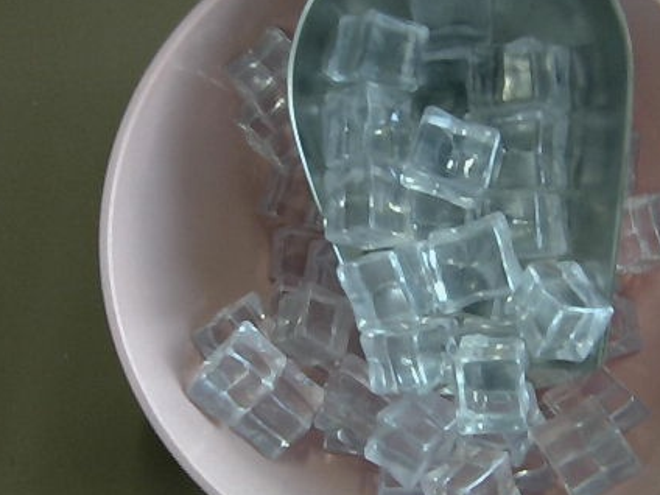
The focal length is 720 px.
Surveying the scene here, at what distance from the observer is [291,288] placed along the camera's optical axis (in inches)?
10.84

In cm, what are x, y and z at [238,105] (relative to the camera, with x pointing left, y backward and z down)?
(3.2, -25.9, -5.0)

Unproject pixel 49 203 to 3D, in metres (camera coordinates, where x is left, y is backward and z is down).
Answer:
(0.121, -0.317, -0.019)

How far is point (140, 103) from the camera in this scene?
0.715 feet

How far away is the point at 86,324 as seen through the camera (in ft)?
1.014

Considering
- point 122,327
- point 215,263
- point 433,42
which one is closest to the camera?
point 122,327

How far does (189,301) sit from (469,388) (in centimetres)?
10.4

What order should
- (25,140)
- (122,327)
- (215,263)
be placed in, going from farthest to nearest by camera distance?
(25,140), (215,263), (122,327)

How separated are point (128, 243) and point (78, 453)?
4.99 inches

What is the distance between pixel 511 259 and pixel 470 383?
40mm

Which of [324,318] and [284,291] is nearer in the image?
[324,318]

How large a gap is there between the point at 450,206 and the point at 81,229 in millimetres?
171

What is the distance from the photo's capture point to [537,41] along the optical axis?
223 millimetres

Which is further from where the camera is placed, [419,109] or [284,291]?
[284,291]

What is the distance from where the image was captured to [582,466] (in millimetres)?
223

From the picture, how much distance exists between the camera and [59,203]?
1.038 feet

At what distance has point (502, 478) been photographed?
0.729 ft

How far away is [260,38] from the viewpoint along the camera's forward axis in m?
0.249

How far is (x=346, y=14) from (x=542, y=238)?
0.300 feet

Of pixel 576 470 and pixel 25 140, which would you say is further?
pixel 25 140

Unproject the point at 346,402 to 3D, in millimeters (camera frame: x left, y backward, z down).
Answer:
(-6, -247, 54)

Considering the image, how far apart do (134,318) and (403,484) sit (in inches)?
3.95

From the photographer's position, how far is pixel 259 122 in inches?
10.22
